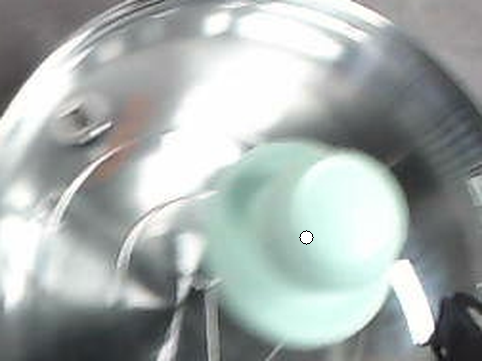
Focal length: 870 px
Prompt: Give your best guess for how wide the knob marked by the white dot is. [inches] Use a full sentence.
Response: The physical width of the knob marked by the white dot comes out to 1.8 inches.

